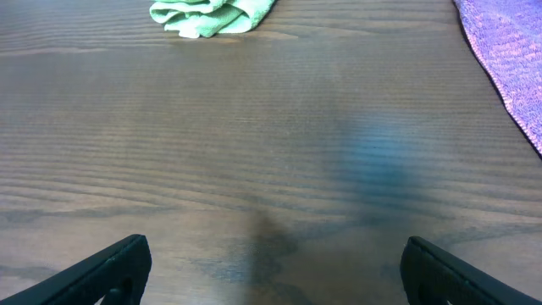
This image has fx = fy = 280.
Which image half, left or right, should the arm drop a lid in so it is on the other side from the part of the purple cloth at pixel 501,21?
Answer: left
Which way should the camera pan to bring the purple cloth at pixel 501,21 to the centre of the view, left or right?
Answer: right
